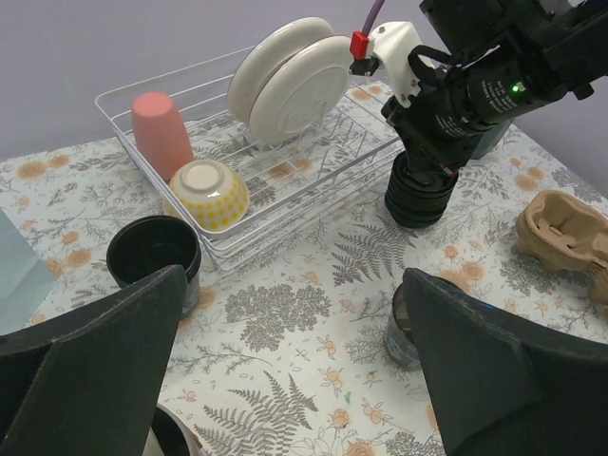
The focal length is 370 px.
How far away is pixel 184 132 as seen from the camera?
53.1 cm

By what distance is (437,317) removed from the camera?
11.5cm

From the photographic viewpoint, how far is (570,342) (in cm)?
7.6

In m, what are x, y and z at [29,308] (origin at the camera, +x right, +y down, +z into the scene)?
(-0.311, 0.089, 0.429)

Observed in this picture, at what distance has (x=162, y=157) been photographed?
51.6 centimetres

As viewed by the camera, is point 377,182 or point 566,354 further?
point 377,182

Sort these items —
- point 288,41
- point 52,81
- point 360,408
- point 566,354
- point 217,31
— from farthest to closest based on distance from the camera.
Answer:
point 217,31 → point 52,81 → point 288,41 → point 360,408 → point 566,354

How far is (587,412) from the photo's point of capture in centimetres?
5.7

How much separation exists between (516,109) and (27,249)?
1.615 feet

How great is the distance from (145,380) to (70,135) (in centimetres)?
64.0

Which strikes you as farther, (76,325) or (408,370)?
(408,370)

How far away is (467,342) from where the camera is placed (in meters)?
0.095

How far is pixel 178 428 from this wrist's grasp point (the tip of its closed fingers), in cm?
16.4

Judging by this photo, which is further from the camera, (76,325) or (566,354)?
(76,325)

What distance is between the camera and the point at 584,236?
1.692 feet

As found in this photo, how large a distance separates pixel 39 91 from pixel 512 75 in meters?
0.620

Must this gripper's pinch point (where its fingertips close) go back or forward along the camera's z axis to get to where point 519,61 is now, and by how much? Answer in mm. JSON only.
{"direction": "forward", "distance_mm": 113}

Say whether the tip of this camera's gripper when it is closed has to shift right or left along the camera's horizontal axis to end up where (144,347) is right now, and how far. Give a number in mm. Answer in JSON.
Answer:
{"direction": "left", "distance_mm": 44}

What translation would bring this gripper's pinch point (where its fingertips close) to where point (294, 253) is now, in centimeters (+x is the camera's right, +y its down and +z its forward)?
(-0.1, 1.2, 36.7)

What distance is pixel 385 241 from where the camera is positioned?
0.541 m

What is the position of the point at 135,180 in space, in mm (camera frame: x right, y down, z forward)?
(-251, -78, 577)

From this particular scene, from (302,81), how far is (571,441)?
0.501 meters

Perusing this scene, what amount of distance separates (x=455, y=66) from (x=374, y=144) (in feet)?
1.157

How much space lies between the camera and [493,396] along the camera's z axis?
0.082 meters

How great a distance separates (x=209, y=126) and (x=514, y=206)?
1.770 ft

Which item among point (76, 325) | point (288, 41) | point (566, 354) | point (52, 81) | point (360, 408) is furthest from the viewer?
point (52, 81)

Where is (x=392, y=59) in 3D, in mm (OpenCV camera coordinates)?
(87, -155, 334)
